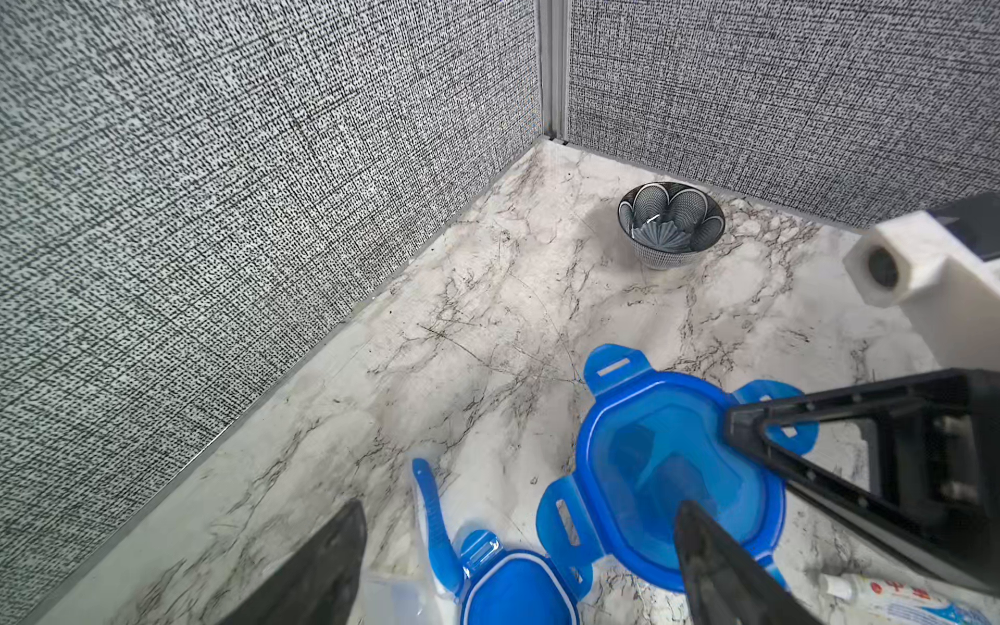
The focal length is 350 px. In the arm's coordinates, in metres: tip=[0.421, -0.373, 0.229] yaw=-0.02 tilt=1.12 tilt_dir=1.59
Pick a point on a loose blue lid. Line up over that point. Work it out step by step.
Loose blue lid: at (514, 590)
Spot straight below the gripper: (532, 571)
Offset right in the image ≈ -0.014 m
Offset up in the image ≈ -0.011 m
Image right, in the arm's axes = (cos(yaw), sin(yaw)) = (cos(-0.02), sin(-0.02)) = (1.000, -0.020)
Image up, in the arm's axes = (-sin(yaw), cos(yaw)) = (0.020, 1.000)
Move = offset right × image right + offset up × image up = -0.014 × (1.000, -0.020) + (-0.011) × (0.020, 1.000) = (-0.014, -0.011) m
New position = tip + move = (0.421, -0.373) + (-0.014, -0.011) = (0.407, -0.384) m
Length of the move = √((-0.014)² + (-0.011)²) = 0.018 m
Already lined up (within 0.02 m)? 0.018 < 0.02, so yes
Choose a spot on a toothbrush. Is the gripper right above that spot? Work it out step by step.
Toothbrush: at (433, 520)
Spot straight below the gripper: (532, 571)
Offset right in the image ≈ -0.079 m
Offset up in the image ≈ 0.031 m
Image right, in the arm's axes = (cos(yaw), sin(yaw)) = (cos(-0.02), sin(-0.02)) = (1.000, -0.020)
Image up, in the arm's axes = (-sin(yaw), cos(yaw)) = (0.020, 1.000)
Move = offset right × image right + offset up × image up = -0.079 × (1.000, -0.020) + 0.031 × (0.020, 1.000) = (-0.078, 0.033) m
New position = tip + move = (0.421, -0.373) + (-0.078, 0.033) = (0.343, -0.340) m
Length of the move = √((-0.078)² + 0.033²) = 0.085 m
Lined up (within 0.02 m)? 0.085 ≥ 0.02, so no
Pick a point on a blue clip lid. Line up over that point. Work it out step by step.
Blue clip lid: at (677, 476)
Spot straight below the gripper: (532, 571)
Offset right in the image ≈ 0.069 m
Offset up in the image ≈ 0.023 m
Image right, in the arm's axes = (cos(yaw), sin(yaw)) = (cos(-0.02), sin(-0.02)) = (1.000, -0.020)
Image up, in the arm's axes = (-sin(yaw), cos(yaw)) = (0.020, 1.000)
Move = offset right × image right + offset up × image up = 0.069 × (1.000, -0.020) + 0.023 × (0.020, 1.000) = (0.069, 0.022) m
New position = tip + move = (0.421, -0.373) + (0.069, 0.022) = (0.490, -0.351) m
Length of the move = √(0.069² + 0.022²) = 0.072 m
Already lined up (within 0.02 m)? 0.072 ≥ 0.02, so no
